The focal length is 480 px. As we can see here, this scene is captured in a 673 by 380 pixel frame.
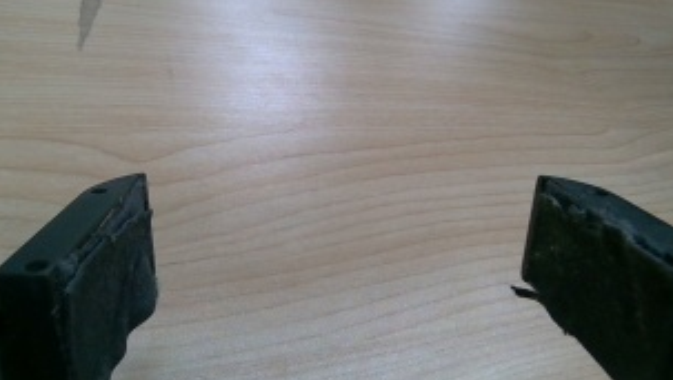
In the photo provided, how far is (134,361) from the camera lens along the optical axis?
0.113m

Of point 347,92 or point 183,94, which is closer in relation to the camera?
point 183,94

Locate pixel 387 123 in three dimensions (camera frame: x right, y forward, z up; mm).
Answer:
(21, 206, 28)

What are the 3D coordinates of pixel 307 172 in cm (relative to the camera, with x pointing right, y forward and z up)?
(-1.1, 17.3, 0.6)

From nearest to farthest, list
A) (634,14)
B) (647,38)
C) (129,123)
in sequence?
1. (129,123)
2. (647,38)
3. (634,14)

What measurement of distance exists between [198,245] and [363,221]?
56 mm

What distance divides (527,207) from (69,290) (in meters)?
0.170

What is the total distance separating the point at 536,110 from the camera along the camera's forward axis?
245 millimetres

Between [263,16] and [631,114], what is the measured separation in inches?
7.85

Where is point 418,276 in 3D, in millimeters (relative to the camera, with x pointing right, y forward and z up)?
(25, 155, -27)

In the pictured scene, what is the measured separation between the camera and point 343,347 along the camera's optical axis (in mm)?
131

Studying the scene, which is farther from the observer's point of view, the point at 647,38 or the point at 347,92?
the point at 647,38

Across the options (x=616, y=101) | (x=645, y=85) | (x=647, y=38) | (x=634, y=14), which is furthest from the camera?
(x=634, y=14)

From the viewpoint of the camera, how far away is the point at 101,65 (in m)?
0.182

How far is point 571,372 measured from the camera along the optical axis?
0.147 meters

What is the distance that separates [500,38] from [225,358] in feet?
0.819

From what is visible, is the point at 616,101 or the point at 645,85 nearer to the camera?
the point at 616,101

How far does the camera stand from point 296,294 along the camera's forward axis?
13.8 cm

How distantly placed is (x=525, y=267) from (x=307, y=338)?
5.9cm

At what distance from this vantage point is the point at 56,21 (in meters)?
0.193

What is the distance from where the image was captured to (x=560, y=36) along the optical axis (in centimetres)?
31.6

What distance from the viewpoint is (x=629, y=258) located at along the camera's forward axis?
3.01 inches

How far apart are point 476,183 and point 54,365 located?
16.3cm
